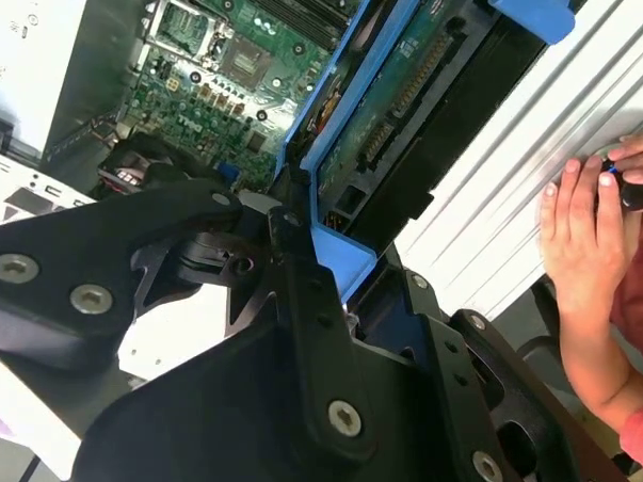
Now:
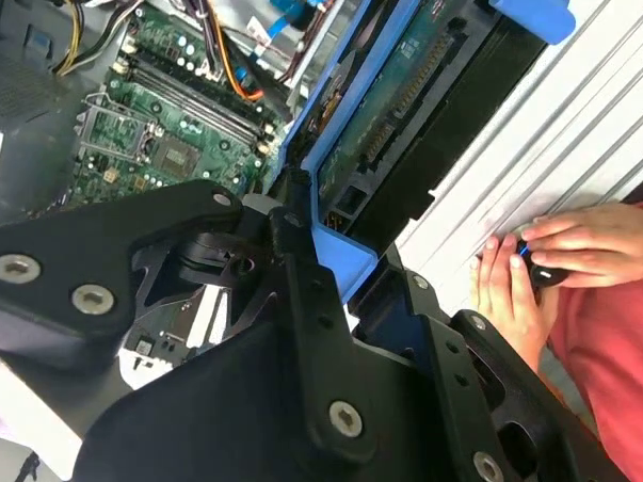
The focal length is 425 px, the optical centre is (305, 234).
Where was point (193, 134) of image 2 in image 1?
[266, 36]
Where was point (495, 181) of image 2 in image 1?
[580, 96]
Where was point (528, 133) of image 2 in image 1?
[623, 38]
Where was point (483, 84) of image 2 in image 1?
on the gripper
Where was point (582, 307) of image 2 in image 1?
out of view
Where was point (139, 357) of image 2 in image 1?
hidden
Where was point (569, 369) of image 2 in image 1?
[627, 324]
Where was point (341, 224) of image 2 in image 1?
moved
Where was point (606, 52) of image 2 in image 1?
out of view
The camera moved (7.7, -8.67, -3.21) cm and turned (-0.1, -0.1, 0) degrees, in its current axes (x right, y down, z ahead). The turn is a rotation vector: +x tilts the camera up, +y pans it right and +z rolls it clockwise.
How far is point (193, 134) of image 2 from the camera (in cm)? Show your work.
In image 1: (266, 36)
Lens distortion: small
Corrected for the turn = (266, 36) rotated by (0.1, 0.1, 0) degrees = (267, 35)
Shift in y = 35 - 134 = -99 px
Pixels from centre = 35 - 234 = -199 px
Depth = (focal length × move down - pixels from centre × move ahead) / shift = (425 × (-8.67) - (-199) × (-3.21)) / (-99) = (-3684.75 - 638.79) / (-99) = -4323.54 / (-99) = 43.7 cm
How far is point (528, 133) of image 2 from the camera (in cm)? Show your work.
In image 1: (623, 38)
Lens distortion: small
Corrected for the turn = (623, 38) rotated by (0.1, 0.1, 0) degrees = (624, 37)
Shift in x = 624 - 528 = 96 px
Pixels from centre = 624 - 305 = 319 px
Depth = (focal length × move right - pixels from centre × move ahead) / shift = (425 × 7.7 - 319 × (-3.21)) / 96 = (3272.5 - (-1023.99)) / 96 = 4296.49 / 96 = 44.8 cm
